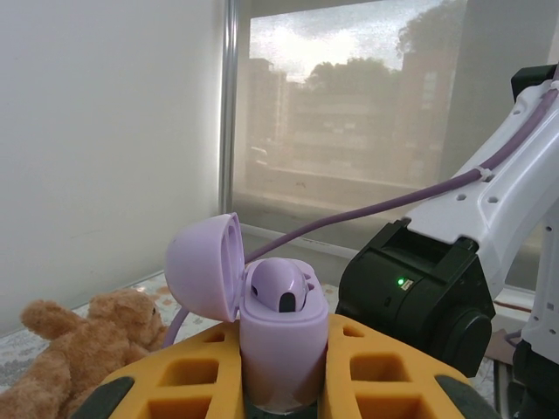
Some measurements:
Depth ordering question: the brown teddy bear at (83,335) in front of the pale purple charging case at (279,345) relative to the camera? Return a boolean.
false
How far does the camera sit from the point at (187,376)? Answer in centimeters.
Its depth is about 7.1 cm.
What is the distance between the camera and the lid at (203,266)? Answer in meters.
Approximately 0.073 m.
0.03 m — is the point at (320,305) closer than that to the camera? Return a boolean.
false
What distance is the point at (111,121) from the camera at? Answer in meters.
That's 0.729 m.
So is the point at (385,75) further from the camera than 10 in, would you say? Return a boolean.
true
